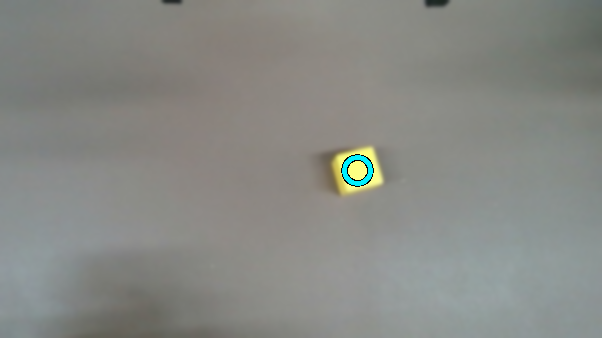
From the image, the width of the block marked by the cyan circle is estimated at 60 mm.
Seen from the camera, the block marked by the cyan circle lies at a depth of 515 mm.
